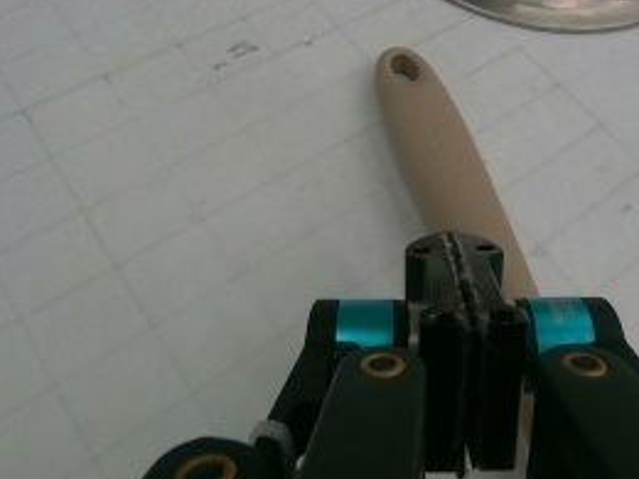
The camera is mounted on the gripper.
the spot at (30, 340) distance from viewpoint	134 mm
the spot at (246, 227) distance from viewpoint	147 mm
the spot at (305, 222) distance from viewpoint	147 mm
the spot at (527, 330) distance from viewpoint	66 mm
